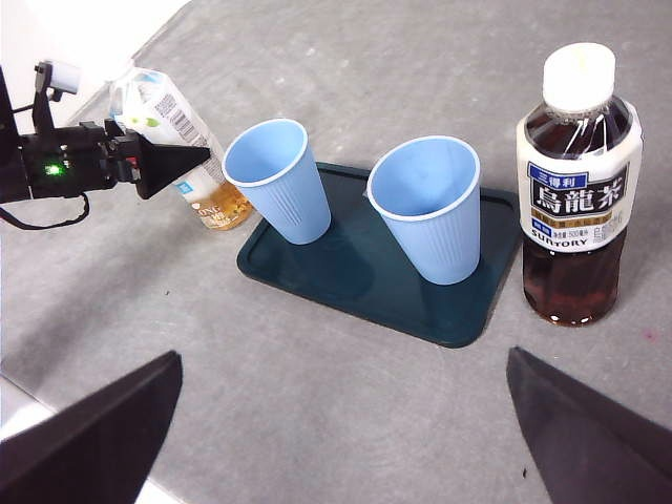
Q1. In this gripper-camera view, which is farther from the fingertips: the cup or the bottle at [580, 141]?
A1. the cup

Q2. With respect to the tray at [355, 270], does the cup appear down or up in the frame?
A2. up

Q3. The bottle: which way does the tray at [355, 270] have to move to get there, right or left?
A3. right

Q4. Okay, so there's the bottle. Is the tray at [355, 270] farther from the camera than that, or closer?
A4. farther

